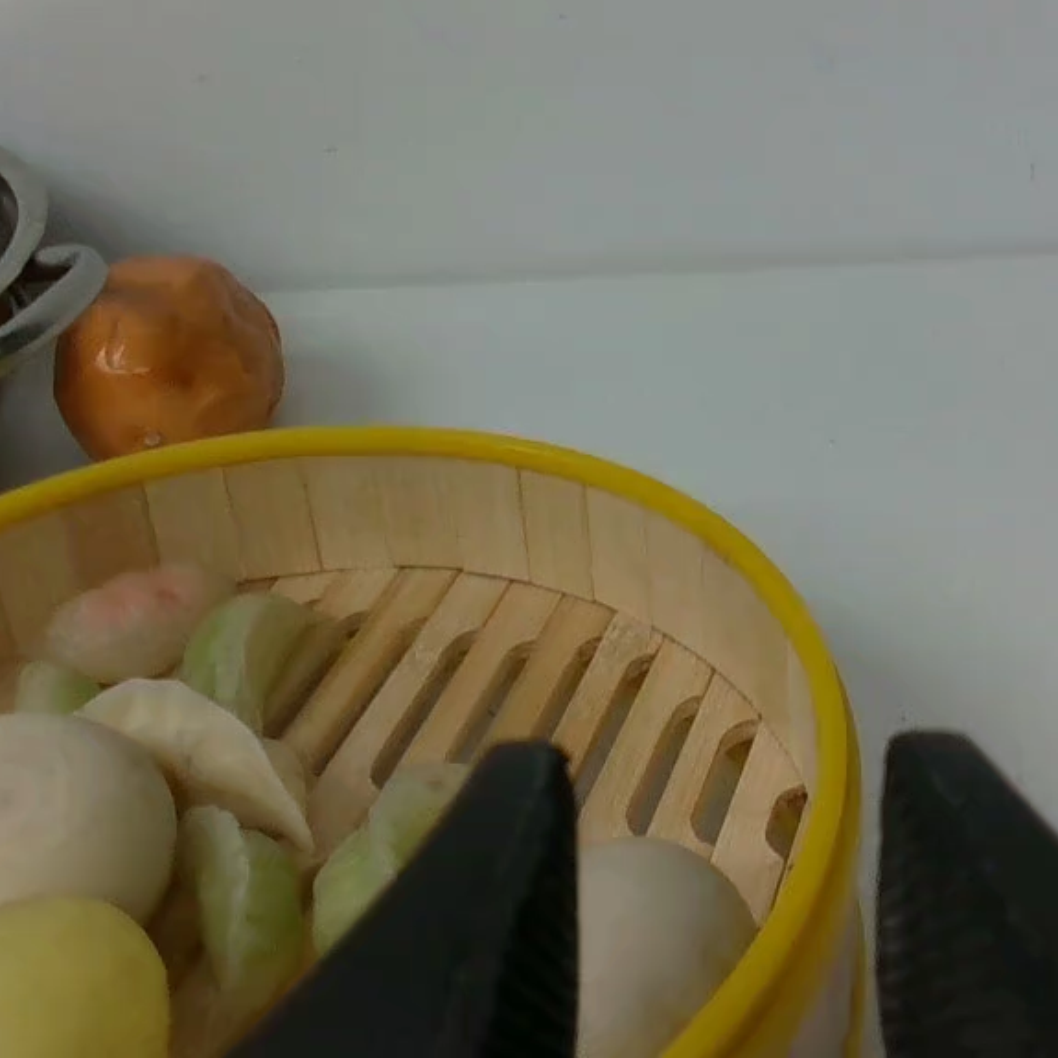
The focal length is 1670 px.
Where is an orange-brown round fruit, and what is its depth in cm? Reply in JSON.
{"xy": [172, 350], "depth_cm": 44.3}
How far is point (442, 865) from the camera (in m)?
0.096
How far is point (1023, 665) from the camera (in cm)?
38.8
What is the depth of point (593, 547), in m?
0.382
